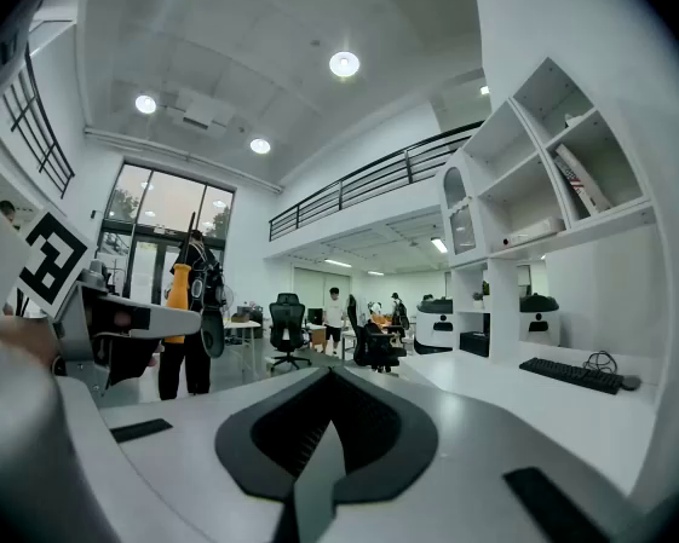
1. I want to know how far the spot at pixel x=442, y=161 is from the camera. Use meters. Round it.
2.58 m.
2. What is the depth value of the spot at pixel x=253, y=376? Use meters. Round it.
1.94 m.
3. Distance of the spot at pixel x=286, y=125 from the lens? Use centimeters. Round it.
378 cm.
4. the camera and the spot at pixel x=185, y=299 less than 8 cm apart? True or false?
False.
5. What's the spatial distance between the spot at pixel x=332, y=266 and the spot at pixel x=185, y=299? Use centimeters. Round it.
560 cm.
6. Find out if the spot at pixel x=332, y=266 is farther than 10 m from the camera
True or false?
False.
